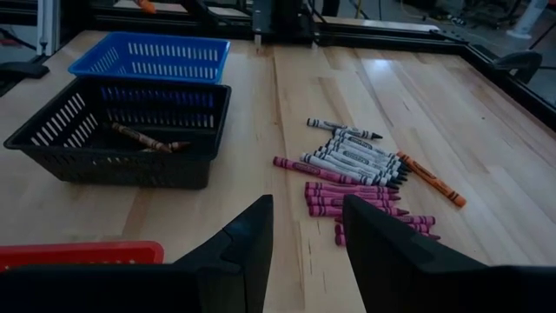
### Which side of centre would the crayon at (x=433, y=181) appear on in a copy of this photo wrongly mirrored left-to-right twice, left or right?
right

### Would a small move of the gripper to the camera's right take it farther from the crayon at (x=433, y=181)?
no

